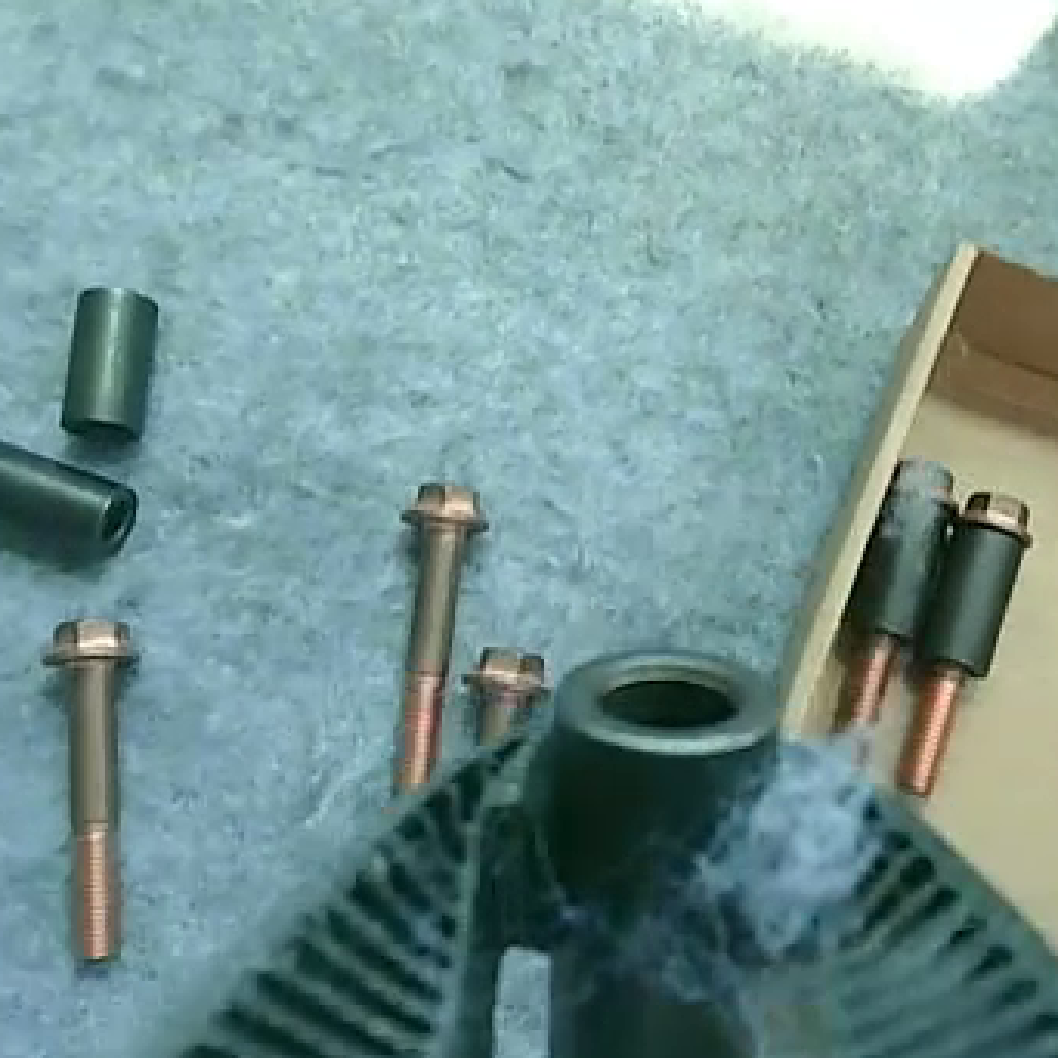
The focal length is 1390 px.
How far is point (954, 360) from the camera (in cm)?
36.4
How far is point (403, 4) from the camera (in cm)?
37.8
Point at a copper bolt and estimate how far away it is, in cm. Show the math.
Location: (94, 648)
Opposite edges: (89, 620), (89, 960)
Span in pixels = 960 − 620 = 340 px
Physical span ≈ 7.3 cm
Distance = focal length × physical span ÷ span in pixels = 1390 × 7.3 ÷ 340 = 29.8 cm
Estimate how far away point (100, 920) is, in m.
0.304
